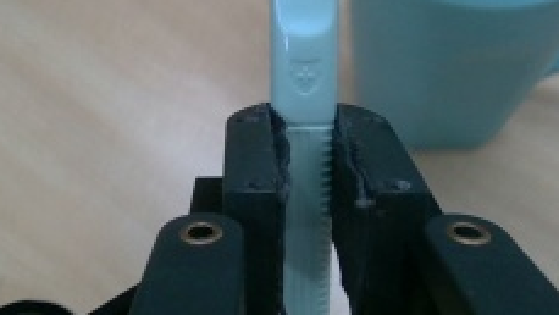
Q1. The spot at pixel (x=440, y=272) or the teal mug at (x=474, y=1), farther from camera?
A1. The teal mug at (x=474, y=1) is further.

Q2. The spot at pixel (x=486, y=186) or the spot at pixel (x=396, y=220), farther from camera?
A2. The spot at pixel (x=486, y=186) is further.

Q3. The spot at pixel (x=394, y=242) or the spot at pixel (x=69, y=72), farther from camera?
A3. The spot at pixel (x=69, y=72) is further.

Q4. The spot at pixel (x=289, y=50) or the spot at pixel (x=535, y=206), farther from camera?
A4. The spot at pixel (x=535, y=206) is further.

Q5. Between the spot at pixel (x=396, y=220) and the teal mug at (x=474, y=1), how far is it? Report lengths in cm.
A5. They're about 9.8 centimeters apart.

